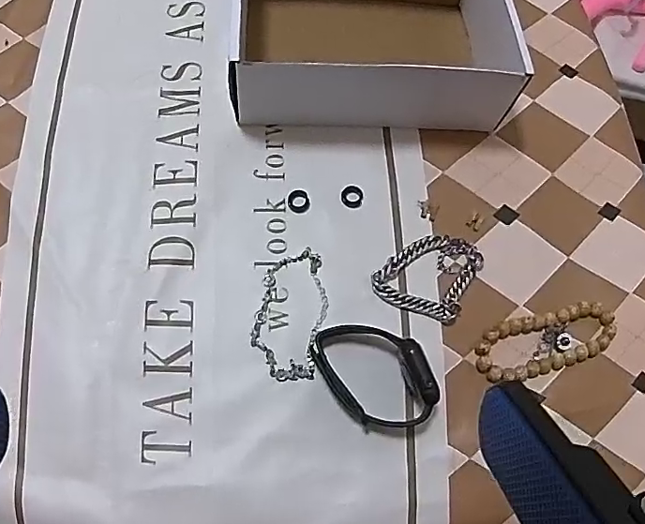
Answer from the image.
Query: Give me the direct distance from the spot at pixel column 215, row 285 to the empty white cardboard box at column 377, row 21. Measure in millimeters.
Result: 228 mm
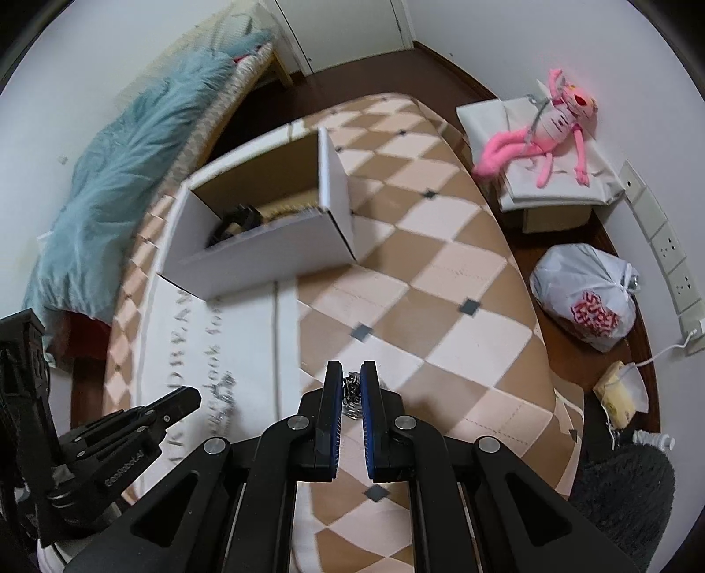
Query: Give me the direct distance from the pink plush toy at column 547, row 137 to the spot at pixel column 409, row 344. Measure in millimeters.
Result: 684 mm
